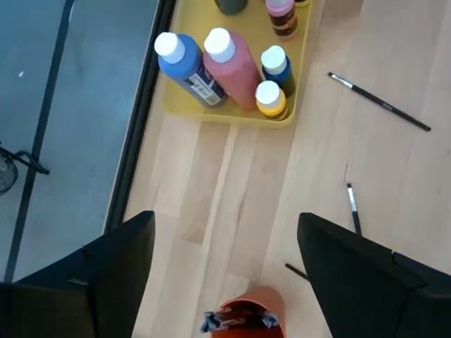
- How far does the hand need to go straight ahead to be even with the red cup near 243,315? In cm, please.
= 17
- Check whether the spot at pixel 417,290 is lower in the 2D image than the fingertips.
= yes
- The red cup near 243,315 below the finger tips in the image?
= yes
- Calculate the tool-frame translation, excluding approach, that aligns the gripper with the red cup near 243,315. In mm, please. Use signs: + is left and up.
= (-41, -213)
